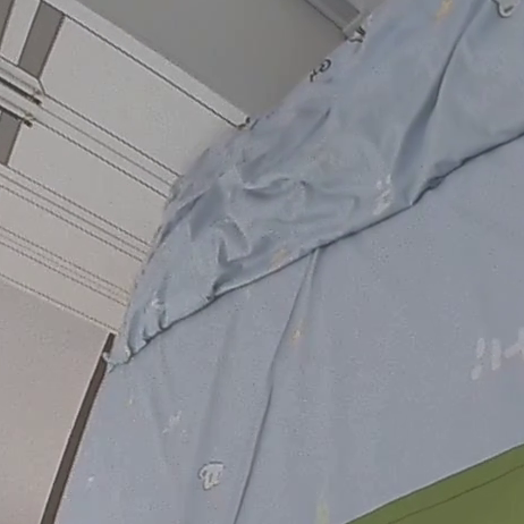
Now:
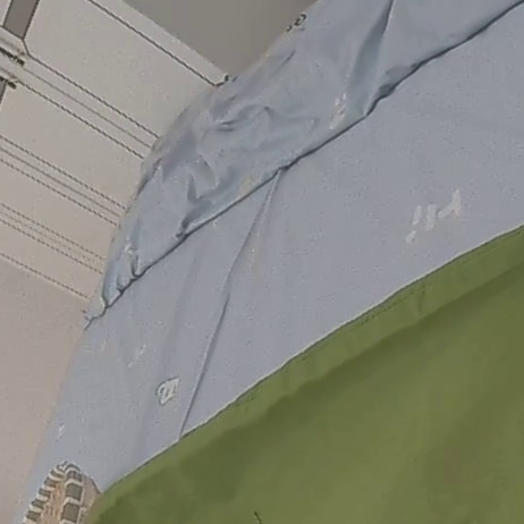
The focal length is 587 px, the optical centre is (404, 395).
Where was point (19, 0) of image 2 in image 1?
[34, 40]
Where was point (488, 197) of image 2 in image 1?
out of view
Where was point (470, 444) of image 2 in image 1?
out of view
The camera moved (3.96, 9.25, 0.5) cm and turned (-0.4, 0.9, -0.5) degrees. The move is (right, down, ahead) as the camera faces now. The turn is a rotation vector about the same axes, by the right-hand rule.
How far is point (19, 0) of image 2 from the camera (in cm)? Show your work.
Match in image 1: (34, 40)
Lens distortion: too large to triangulate
Depth ≈ 104.2 cm
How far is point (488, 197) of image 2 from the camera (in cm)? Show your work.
Match in image 1: out of view, so can't triangulate
Depth ≈ 36.3 cm
